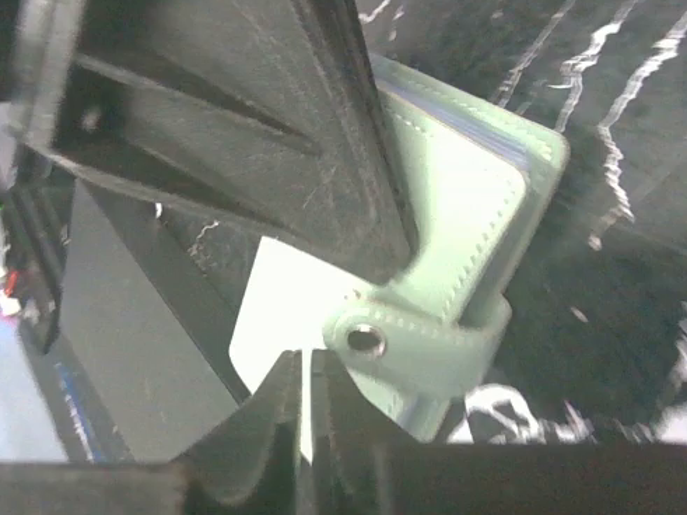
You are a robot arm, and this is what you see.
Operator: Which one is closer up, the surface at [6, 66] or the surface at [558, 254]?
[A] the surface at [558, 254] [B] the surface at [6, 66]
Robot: [B]
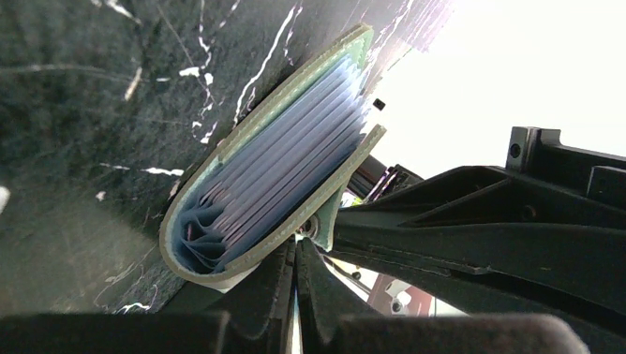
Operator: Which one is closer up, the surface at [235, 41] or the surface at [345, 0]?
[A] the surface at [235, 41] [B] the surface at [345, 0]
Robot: [A]
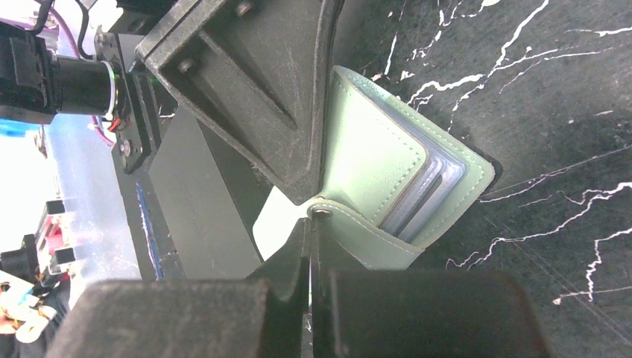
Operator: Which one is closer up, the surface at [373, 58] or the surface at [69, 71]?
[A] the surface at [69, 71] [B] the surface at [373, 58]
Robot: [B]
